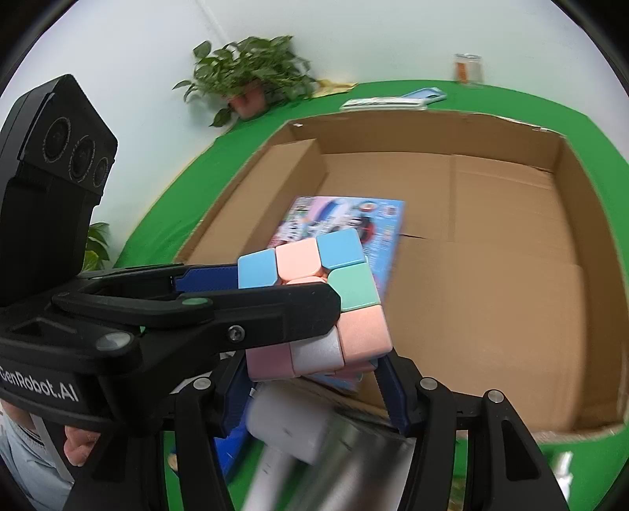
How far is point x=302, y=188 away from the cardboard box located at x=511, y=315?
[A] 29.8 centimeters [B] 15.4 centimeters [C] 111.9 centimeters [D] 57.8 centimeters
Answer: A
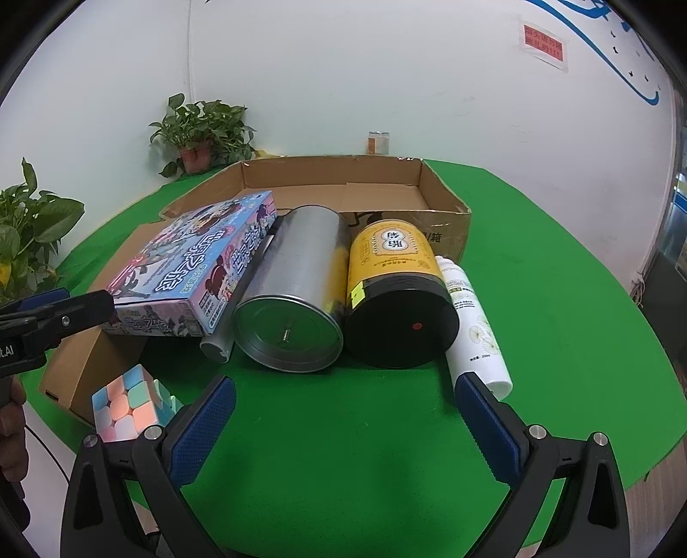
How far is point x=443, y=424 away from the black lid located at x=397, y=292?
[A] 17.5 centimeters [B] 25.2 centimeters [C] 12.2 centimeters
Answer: C
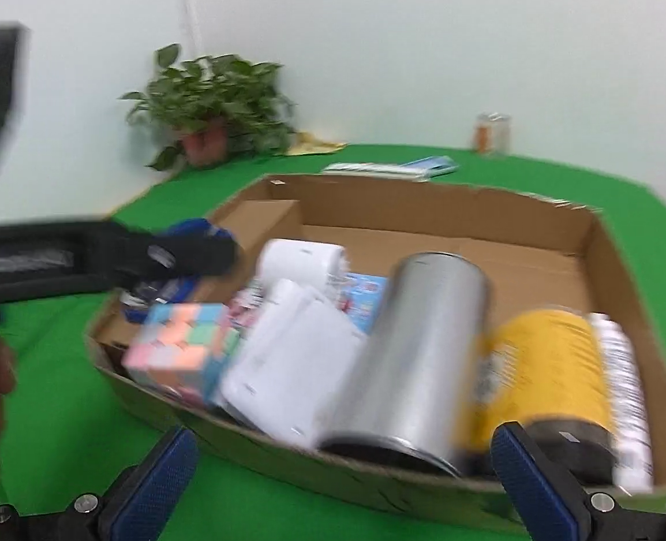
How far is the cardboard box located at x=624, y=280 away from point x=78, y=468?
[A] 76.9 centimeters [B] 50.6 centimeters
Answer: B
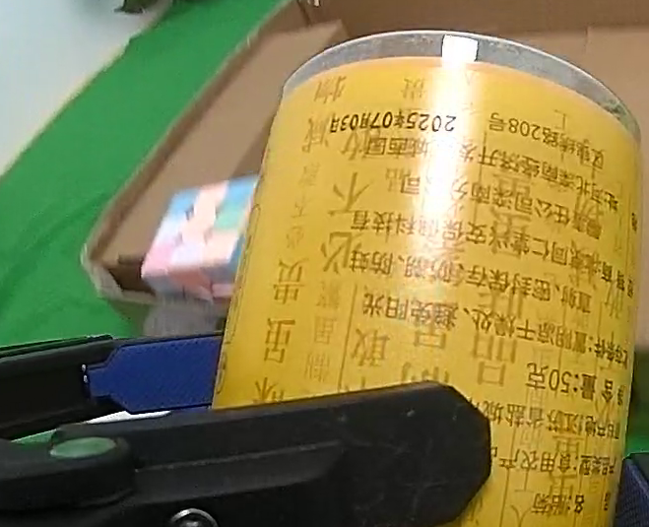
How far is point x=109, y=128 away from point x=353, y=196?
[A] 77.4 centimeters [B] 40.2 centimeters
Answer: A
